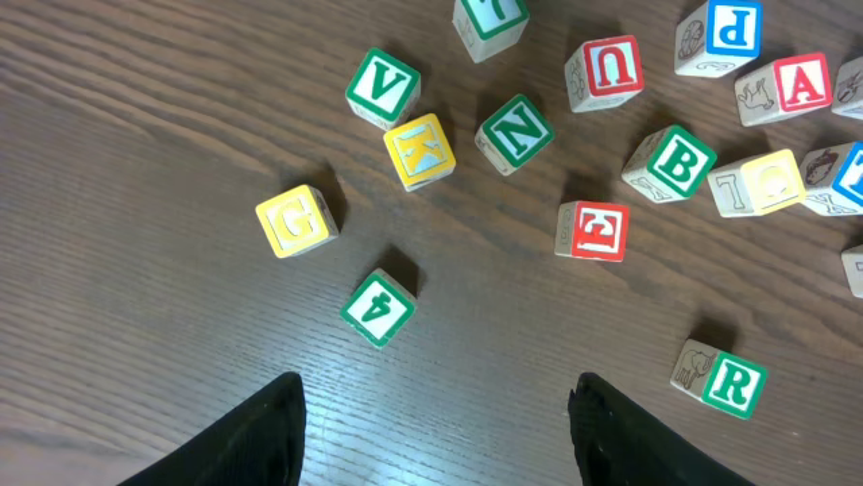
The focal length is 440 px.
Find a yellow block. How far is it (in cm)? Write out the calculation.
Pixel: (771, 174)
Opposite edges: (764, 155), (781, 206)
Size in the image = sqrt((781 - 764)^2 + (206 - 155)^2) = 54 px
Actual size: about 2.9 cm
Depth = focal length * actual size / size in the image = 440 * 2.9 / 54 = 23.6 cm
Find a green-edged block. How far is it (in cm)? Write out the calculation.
Pixel: (379, 309)
Opposite edges: (359, 331), (399, 285)
Size in the image = sqrt((399 - 359)^2 + (331 - 285)^2) = 61 px
Actual size: about 3.2 cm
Depth = focal length * actual size / size in the image = 440 * 3.2 / 61 = 23.1 cm
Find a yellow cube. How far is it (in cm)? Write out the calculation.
Pixel: (418, 146)
Opposite edges: (407, 122), (432, 179)
Size in the image = sqrt((432 - 407)^2 + (179 - 122)^2) = 62 px
Actual size: about 3.2 cm
Depth = focal length * actual size / size in the image = 440 * 3.2 / 62 = 22.7 cm
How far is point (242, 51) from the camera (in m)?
0.254
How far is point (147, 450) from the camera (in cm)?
25.6
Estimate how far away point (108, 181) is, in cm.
25.3
